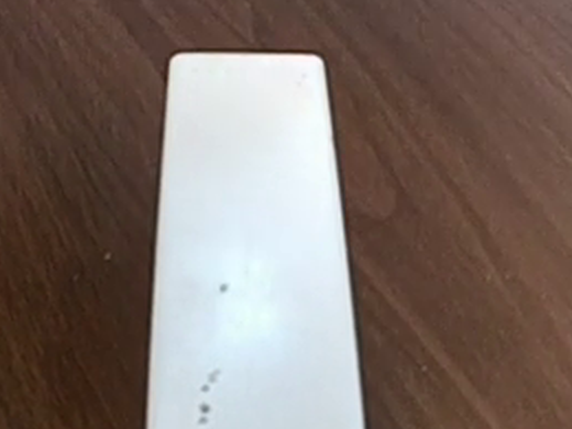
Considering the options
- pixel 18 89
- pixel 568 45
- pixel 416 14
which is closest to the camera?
pixel 18 89

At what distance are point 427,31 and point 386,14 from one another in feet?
0.065

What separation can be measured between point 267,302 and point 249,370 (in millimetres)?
11

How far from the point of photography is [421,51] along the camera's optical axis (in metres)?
0.310

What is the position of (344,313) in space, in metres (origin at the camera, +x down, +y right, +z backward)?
(0.014, 0.008, -0.105)

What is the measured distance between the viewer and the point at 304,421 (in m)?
0.093

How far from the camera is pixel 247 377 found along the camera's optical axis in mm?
96

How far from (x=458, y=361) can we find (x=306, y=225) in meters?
0.114

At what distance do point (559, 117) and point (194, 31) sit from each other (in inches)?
6.29

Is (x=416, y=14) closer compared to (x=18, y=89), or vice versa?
(x=18, y=89)

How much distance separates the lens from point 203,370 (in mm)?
96

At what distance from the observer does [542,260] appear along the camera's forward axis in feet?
0.815

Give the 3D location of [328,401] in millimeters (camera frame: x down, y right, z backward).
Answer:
(24, 6, -96)

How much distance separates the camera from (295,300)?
0.344 feet

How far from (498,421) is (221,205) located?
126 mm

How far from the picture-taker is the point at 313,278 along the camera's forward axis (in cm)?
10.8

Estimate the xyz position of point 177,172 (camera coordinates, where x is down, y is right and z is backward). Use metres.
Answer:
(-0.007, -0.017, -0.117)

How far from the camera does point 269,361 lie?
0.098m

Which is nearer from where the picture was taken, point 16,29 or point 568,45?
point 16,29

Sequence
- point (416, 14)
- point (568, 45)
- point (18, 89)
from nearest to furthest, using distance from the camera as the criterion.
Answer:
point (18, 89) < point (416, 14) < point (568, 45)

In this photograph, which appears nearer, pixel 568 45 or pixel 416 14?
pixel 416 14

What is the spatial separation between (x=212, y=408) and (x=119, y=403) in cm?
8.8

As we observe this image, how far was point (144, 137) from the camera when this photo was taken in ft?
0.757
